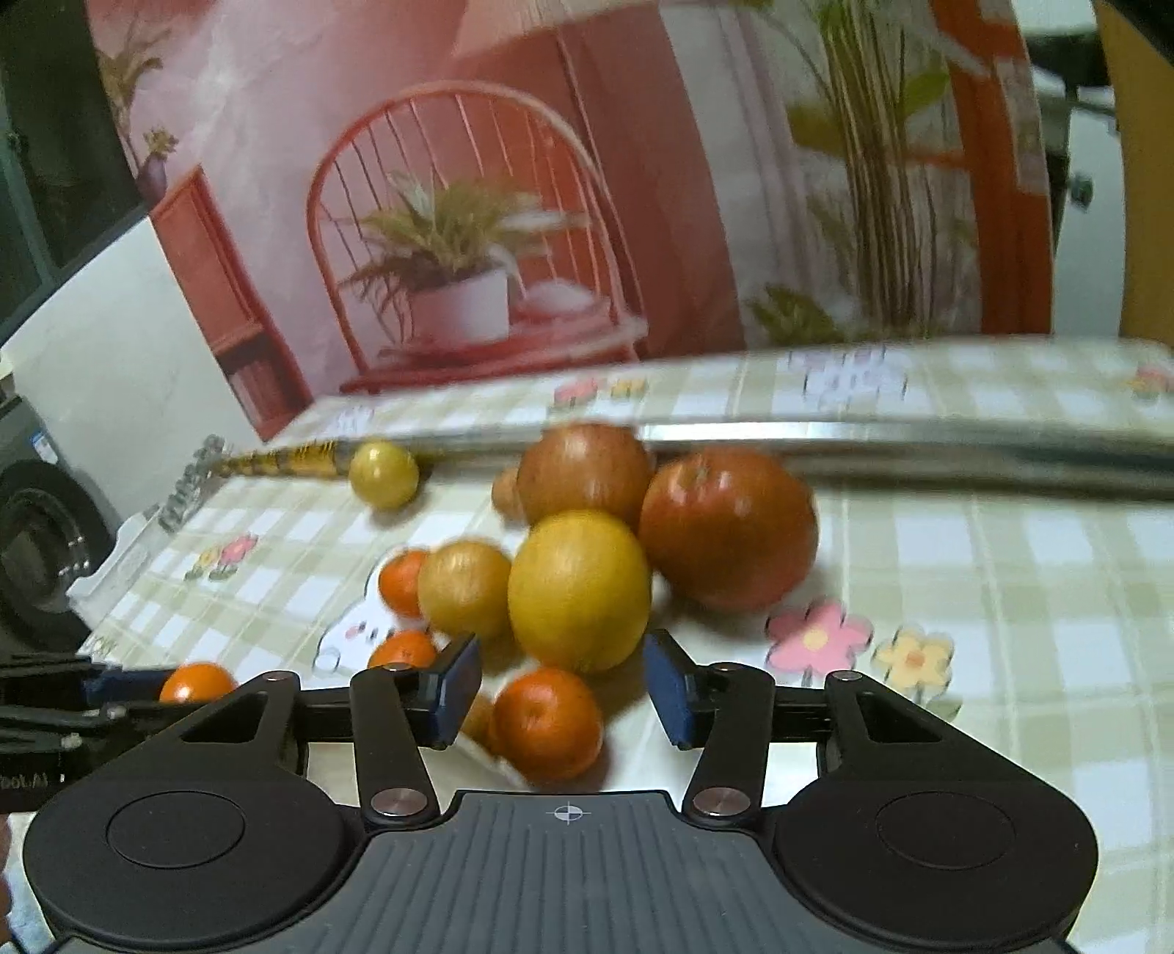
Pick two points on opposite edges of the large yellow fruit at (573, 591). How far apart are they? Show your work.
Actual size ≈ 5.2 cm
Endpoints: (508, 591), (650, 591)
Apparent size = 650 − 508 = 142 px
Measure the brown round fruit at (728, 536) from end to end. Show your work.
Actual size ≈ 6.1 cm
Endpoints: (728, 450), (728, 610)
Apparent size = 610 − 450 = 160 px
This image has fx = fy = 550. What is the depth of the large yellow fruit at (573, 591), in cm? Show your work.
Distance from the camera = focal length × actual size ÷ apparent size = 550 × 5.2 ÷ 142 = 20.1 cm
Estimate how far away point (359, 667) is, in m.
0.253
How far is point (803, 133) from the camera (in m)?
0.411
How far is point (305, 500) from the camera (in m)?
0.422
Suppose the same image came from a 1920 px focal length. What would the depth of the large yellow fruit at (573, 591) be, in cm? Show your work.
Distance from the camera = focal length × actual size ÷ apparent size = 1920 × 5.2 ÷ 142 = 70.3 cm
